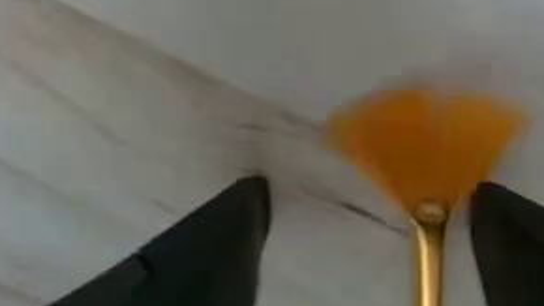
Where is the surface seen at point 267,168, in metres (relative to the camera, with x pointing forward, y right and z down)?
(0.104, -0.001, 0.002)

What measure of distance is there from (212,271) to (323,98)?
0.037 m

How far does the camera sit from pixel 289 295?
11.3 cm

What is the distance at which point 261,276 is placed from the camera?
0.112 meters

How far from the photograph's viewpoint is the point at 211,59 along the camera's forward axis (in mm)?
98

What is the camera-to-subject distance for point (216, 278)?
7.6cm

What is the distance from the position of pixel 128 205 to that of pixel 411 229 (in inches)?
1.94

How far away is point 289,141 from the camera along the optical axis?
10.2 centimetres

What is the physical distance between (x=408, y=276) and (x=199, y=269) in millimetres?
51

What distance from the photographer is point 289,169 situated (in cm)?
10.4

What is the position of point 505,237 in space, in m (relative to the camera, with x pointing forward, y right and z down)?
(0.089, 0.035, 0.012)

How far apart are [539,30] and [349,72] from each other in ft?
0.103

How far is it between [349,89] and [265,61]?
1.4 centimetres

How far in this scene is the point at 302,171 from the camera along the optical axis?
0.104 m

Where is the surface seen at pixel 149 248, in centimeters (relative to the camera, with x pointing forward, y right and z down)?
(7.9, -1.5, 1.2)

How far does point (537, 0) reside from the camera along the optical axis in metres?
0.093

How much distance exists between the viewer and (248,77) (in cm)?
9.9
